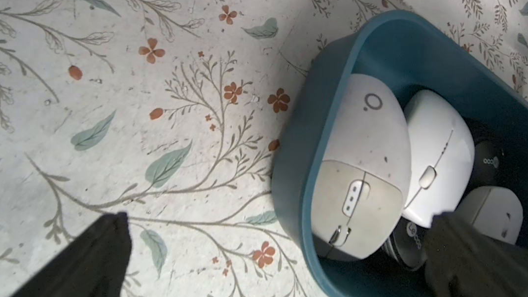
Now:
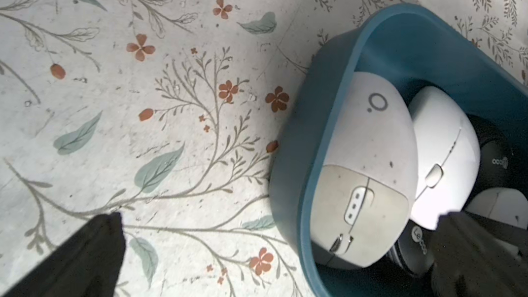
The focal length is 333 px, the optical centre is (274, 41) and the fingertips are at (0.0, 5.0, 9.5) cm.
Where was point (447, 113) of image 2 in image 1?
[440, 115]
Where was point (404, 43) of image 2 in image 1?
[399, 48]
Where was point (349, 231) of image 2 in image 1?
[347, 222]
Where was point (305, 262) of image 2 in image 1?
[306, 252]
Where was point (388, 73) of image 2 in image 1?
[383, 76]
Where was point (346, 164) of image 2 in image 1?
[344, 159]
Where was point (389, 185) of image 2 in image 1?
[384, 179]
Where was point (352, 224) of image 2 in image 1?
[349, 216]
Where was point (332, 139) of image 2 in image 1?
[330, 137]
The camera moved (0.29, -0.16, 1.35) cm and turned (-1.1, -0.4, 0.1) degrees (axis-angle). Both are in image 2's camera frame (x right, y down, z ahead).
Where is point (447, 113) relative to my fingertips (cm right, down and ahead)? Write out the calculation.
In image 1: (440, 115)
Lens distortion: small
Without the rotation = (440, 115) rotated by (1.1, 0.4, -0.1) degrees = (442, 108)
Disparity in x = 442 - 447 = -5 px, too small to triangulate
Depth ≈ 24.0 cm
Right of the camera ≈ 12.5 cm
Down from the camera ≈ 4.9 cm
Offset = (right, down, depth) - fingertips = (12.5, 4.9, 24.0) - (0.0, 5.0, 9.5) = (12.5, -0.1, 14.5) cm
Would the fingertips close on that exact spot? no
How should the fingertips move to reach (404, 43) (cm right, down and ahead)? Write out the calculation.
In image 1: (399, 48)
Lens distortion: small
Without the rotation = (399, 48) rotated by (1.1, 0.4, -0.1) degrees = (402, 41)
Disparity in x = 402 - 404 = -2 px, too small to triangulate
Depth ≈ 24.0 cm
Right of the camera = (x - centre x) * depth / focal length = (404 - 274) * 24.0 / 333 = 9.4 cm
Down from the camera = (y - centre y) * depth / focal length = (43 - 41) * 24.0 / 333 = 0.1 cm
Offset = (right, down, depth) - fingertips = (9.4, 0.1, 24.0) - (0.0, 5.0, 9.5) = (9.4, -4.9, 14.5) cm
Would the fingertips close on that exact spot? no
